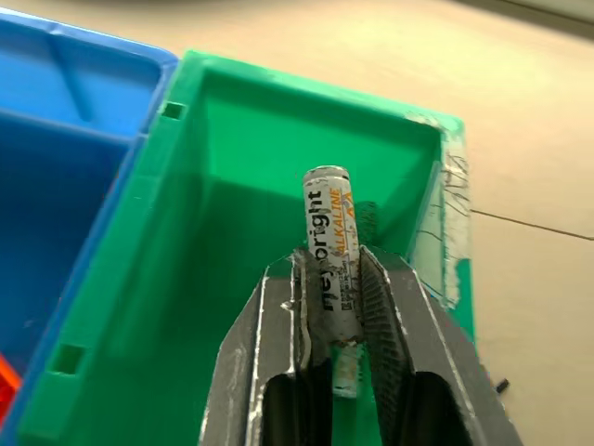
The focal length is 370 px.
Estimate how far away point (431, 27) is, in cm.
27.5
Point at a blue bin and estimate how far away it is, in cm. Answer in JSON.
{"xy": [81, 90], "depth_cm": 17.6}
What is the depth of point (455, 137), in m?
0.149
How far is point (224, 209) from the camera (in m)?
0.183
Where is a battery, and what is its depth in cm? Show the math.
Location: (332, 242)
Edges: (323, 166), (345, 342)
Span in the image = sqrt((345 - 323)^2 + (342 - 166)^2) = 177 px
Physical span ≈ 4.6 cm
Distance = focal length * physical span / span in the image = 370 * 4.6 / 177 = 9.6 cm
